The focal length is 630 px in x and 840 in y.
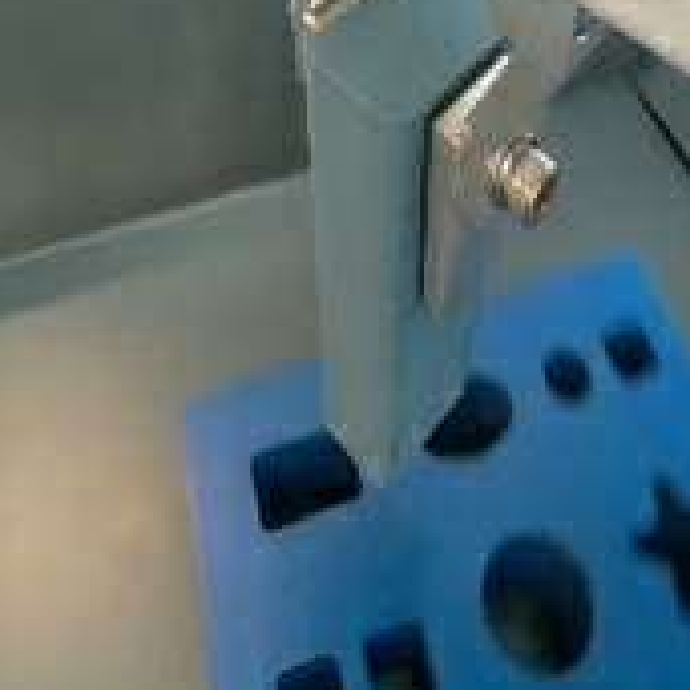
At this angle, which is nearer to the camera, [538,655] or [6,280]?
[538,655]

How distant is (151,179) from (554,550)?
28.5cm

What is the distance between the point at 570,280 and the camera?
0.305m

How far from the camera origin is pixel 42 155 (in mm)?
368

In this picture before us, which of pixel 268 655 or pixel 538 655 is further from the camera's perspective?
pixel 538 655

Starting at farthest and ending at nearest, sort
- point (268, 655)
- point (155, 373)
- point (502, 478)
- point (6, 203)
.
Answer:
point (6, 203), point (155, 373), point (502, 478), point (268, 655)

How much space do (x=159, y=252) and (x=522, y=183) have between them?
31.6 centimetres

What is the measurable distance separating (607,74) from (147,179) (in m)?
0.319

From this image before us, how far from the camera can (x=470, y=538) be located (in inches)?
9.73

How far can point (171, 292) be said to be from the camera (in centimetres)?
37.5

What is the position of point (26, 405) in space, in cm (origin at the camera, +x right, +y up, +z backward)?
(-17.1, -2.4, -34.2)

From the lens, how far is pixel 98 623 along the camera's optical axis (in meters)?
0.287

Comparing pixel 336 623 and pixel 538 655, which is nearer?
pixel 336 623

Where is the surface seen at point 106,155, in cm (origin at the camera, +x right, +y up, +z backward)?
(-14.1, 8.4, -37.9)

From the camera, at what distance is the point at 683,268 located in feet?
1.218

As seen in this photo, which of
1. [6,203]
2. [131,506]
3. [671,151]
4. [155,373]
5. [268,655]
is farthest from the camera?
[671,151]

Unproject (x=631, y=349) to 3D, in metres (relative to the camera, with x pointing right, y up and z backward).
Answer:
(0.138, -0.001, -0.298)

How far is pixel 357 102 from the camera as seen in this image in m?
0.116

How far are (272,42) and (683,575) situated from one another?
300 mm

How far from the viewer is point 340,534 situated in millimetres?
250

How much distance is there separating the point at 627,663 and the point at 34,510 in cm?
27.3

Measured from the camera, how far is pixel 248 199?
16.08 inches

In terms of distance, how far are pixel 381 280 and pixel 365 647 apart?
0.135 m
